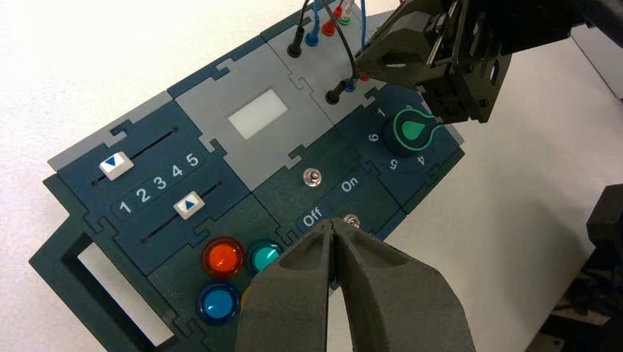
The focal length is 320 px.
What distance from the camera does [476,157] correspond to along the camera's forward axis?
445 millimetres

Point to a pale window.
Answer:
[256,115]

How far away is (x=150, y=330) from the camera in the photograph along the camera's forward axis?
0.262 meters

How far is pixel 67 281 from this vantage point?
0.217 m

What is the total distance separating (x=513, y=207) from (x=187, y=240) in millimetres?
432

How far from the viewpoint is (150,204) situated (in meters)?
0.241

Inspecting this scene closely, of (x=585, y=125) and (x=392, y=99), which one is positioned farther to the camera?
(x=585, y=125)

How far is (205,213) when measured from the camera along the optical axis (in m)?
0.251

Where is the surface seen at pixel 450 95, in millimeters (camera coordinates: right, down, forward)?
(76, -44, 172)

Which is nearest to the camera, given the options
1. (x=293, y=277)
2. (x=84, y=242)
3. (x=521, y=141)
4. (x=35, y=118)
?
(x=293, y=277)

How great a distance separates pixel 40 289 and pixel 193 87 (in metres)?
0.227

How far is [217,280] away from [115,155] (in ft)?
0.391

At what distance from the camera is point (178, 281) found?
0.237m

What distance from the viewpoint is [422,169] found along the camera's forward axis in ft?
1.029

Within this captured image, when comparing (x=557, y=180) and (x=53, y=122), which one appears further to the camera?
(x=557, y=180)

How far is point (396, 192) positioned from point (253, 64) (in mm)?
177

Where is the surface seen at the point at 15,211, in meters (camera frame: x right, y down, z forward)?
(-0.267, 0.031, 0.286)

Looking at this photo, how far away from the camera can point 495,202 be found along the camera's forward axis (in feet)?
1.444
